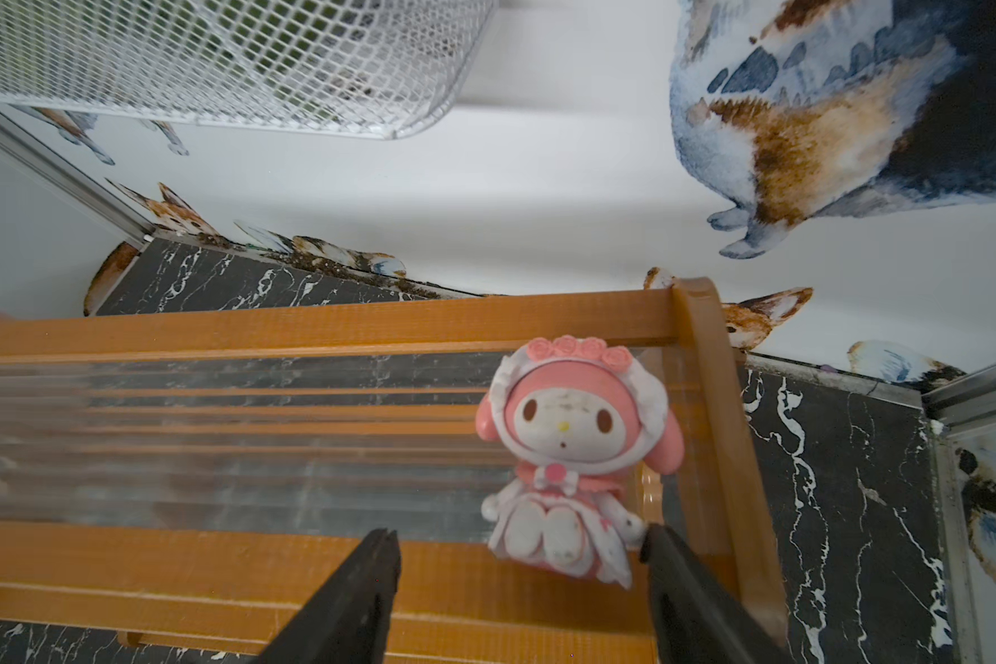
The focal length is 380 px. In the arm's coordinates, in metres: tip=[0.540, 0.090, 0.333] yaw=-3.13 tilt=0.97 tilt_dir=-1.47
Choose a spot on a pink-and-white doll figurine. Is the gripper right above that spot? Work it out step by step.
Pink-and-white doll figurine: at (572, 451)
Going straight down, the gripper lands at: (524, 546)
Offset right in the picture ≈ 0.013 m
Offset up in the picture ≈ 0.020 m
Picture right, in the arm's axes = (cos(yaw), sin(yaw)) = (cos(-3.13), sin(-3.13)) = (-1.000, -0.012)
Picture up, in the arm's axes = (-sin(yaw), cos(yaw)) = (0.012, -1.000)
Move = offset right * picture right + offset up * picture up = 0.013 * (-1.000, -0.012) + 0.020 * (0.012, -1.000) = (-0.013, -0.020) m
New position = tip + move = (0.540, 0.090) + (-0.013, -0.020) = (0.527, 0.070) m
Distance to move = sqrt((-0.013)^2 + (-0.020)^2) = 0.024 m
Lined up (within 0.02 m)? 0.024 >= 0.02, so no
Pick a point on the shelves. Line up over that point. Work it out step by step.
Shelves: at (347, 325)
Going straight down, the gripper lands at: (524, 546)
Offset right in the picture ≈ -0.079 m
Offset up in the picture ≈ 0.078 m
Picture right, in the arm's axes = (cos(yaw), sin(yaw)) = (cos(-3.13), sin(-3.13)) = (-1.000, -0.012)
Picture up, in the arm's axes = (-sin(yaw), cos(yaw)) = (0.012, -1.000)
Move = offset right * picture right + offset up * picture up = -0.079 * (-1.000, -0.012) + 0.078 * (0.012, -1.000) = (0.080, -0.077) m
New position = tip + move = (0.540, 0.090) + (0.080, -0.077) = (0.620, 0.013) m
Distance to move = sqrt(0.080^2 + (-0.077)^2) = 0.111 m
Lined up before the move (within 0.02 m)? 0.111 >= 0.02, so no
